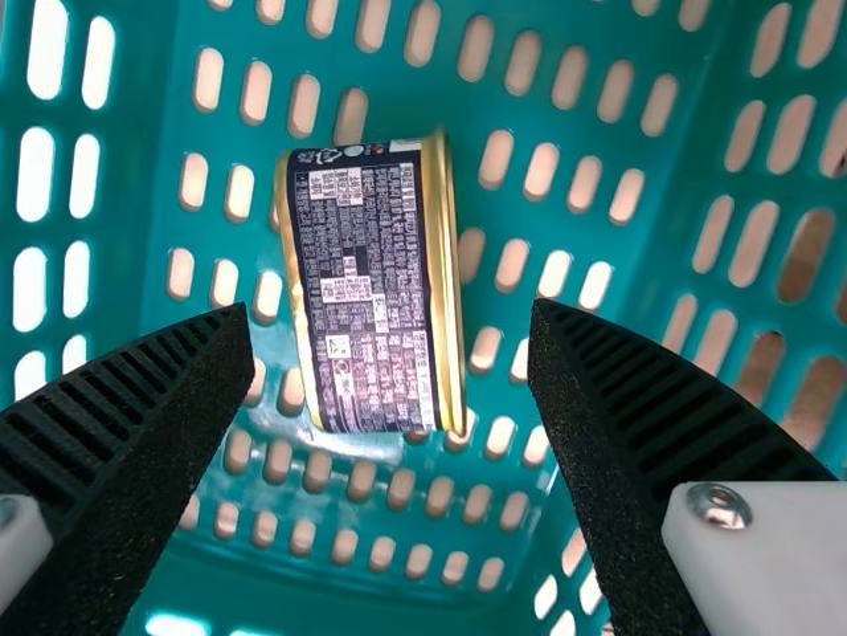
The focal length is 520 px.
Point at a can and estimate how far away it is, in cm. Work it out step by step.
Position in the image: (365, 211)
Edge pixels: (360, 145), (381, 430)
Apparent size = sqrt((381 - 360)^2 + (430 - 145)^2) = 286 px
Actual size ≈ 8.9 cm
Distance = focal length * actual size / apparent size = 520 * 8.9 / 286 = 16.2 cm
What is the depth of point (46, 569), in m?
0.06
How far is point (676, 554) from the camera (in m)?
0.06
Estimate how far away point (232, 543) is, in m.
0.24
